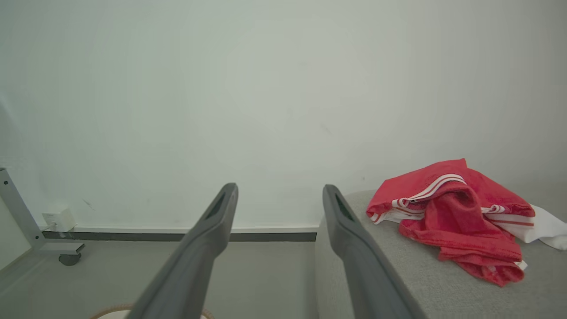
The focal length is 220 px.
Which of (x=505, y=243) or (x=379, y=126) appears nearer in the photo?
(x=505, y=243)

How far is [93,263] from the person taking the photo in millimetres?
772

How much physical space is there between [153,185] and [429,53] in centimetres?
94.2

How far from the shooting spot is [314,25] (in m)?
0.54

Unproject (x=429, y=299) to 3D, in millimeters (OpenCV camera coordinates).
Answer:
(166, 137, 234)

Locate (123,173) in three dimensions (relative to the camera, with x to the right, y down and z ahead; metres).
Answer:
(-0.565, -0.010, 0.758)

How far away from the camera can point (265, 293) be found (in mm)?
645

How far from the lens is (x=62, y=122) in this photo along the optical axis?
69.3cm

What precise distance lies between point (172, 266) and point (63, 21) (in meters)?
0.90

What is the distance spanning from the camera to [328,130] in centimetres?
65.0

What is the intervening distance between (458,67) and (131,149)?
1008 mm

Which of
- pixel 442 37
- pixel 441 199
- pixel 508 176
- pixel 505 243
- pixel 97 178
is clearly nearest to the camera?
pixel 505 243

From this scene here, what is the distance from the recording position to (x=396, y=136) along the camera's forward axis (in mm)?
643

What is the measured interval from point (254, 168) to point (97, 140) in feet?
1.77

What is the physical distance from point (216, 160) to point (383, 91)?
54.6 centimetres

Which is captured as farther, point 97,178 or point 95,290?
point 97,178

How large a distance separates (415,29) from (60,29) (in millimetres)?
977

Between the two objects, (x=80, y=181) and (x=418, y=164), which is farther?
(x=80, y=181)

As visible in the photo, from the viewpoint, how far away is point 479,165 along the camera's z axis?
25.70 inches

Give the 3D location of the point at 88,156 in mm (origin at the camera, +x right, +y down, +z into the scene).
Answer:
(-678, -70, 738)

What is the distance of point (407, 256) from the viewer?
0.955 feet

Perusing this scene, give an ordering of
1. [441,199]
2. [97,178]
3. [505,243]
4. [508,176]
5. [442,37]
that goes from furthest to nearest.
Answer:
1. [97,178]
2. [508,176]
3. [442,37]
4. [441,199]
5. [505,243]

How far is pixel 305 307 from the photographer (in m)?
0.59
